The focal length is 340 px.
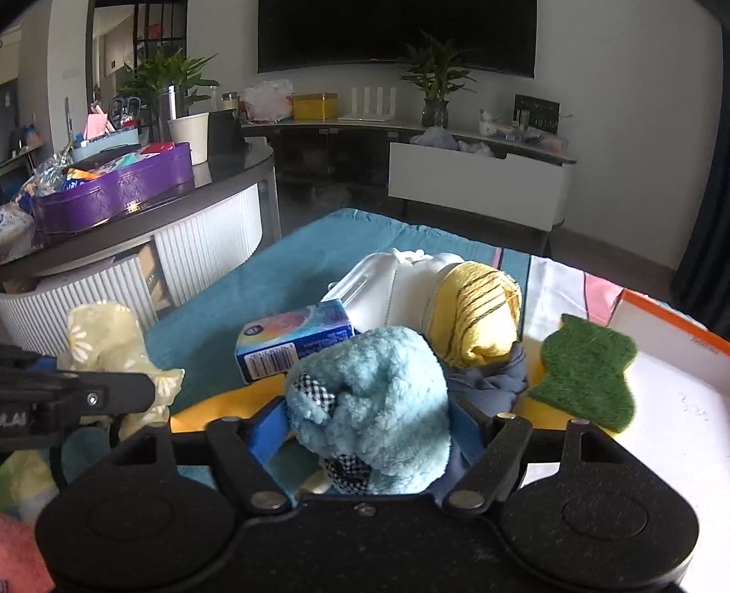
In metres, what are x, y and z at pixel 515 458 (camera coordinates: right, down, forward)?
(0.034, 0.032, 0.069)

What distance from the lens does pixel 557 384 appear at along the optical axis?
6.81 inches

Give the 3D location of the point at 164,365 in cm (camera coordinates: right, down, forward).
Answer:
(-15.0, 3.3, 22.1)

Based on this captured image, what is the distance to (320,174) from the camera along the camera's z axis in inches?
55.71

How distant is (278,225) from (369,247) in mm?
448

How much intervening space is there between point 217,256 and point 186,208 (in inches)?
6.18

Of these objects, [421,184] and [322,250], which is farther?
[421,184]

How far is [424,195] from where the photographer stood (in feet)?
3.657

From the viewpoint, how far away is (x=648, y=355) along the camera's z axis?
22.3 centimetres

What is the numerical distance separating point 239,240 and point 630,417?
2.186ft

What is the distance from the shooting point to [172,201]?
398 mm

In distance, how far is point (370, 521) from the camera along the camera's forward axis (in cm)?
5.2

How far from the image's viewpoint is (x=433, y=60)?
0.966 m

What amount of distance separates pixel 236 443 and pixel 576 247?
62.67 inches

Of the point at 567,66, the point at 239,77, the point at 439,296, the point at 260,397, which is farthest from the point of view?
the point at 239,77

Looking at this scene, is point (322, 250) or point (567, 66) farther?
point (567, 66)

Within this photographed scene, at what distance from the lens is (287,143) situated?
53.64 inches

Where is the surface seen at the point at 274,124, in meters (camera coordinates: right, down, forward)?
(-0.404, -0.856, 1.274)

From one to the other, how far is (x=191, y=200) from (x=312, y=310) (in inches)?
13.43

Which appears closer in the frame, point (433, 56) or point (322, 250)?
point (322, 250)

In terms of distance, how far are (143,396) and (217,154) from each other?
2.291ft

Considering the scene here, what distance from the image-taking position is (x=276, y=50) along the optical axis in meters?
1.305

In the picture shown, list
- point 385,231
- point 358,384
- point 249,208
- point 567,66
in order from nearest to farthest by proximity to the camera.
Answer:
point 358,384
point 385,231
point 249,208
point 567,66
